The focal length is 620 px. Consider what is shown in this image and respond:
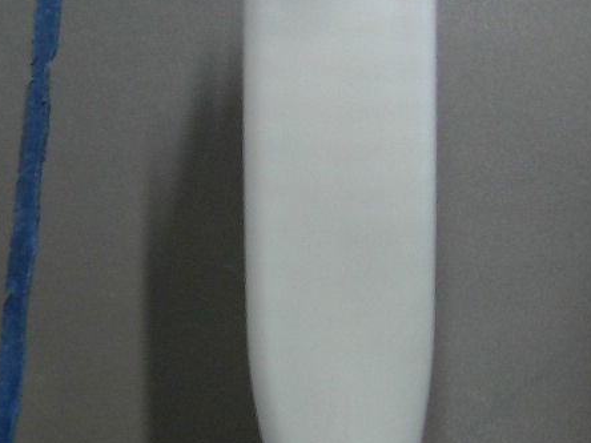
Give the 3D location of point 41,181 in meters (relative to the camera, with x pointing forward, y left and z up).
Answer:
(0.225, 0.094, 0.015)

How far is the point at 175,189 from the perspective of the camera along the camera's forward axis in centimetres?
22.6

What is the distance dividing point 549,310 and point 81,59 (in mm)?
197

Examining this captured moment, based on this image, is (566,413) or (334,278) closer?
(334,278)

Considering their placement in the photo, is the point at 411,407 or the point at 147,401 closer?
the point at 411,407

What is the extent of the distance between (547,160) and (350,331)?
0.141 meters

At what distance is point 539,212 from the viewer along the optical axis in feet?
0.762

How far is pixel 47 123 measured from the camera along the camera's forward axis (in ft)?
0.739

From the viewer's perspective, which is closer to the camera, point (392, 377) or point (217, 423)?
point (392, 377)

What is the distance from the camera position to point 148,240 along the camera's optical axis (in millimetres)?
226

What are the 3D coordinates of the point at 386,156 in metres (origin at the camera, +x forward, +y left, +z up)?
(0.134, -0.020, 0.014)

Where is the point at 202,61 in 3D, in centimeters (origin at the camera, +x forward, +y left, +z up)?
(22.8, 3.5, 6.0)

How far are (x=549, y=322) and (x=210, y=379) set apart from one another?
0.126 metres

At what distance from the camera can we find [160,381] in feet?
0.737

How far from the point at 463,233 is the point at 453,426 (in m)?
0.071

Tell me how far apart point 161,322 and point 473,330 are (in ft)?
0.376

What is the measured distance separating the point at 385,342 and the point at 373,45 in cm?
6.4

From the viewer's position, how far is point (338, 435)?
0.418 ft

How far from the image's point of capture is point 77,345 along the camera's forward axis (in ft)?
0.734

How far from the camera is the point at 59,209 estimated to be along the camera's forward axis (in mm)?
225

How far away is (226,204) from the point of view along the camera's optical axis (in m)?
0.227
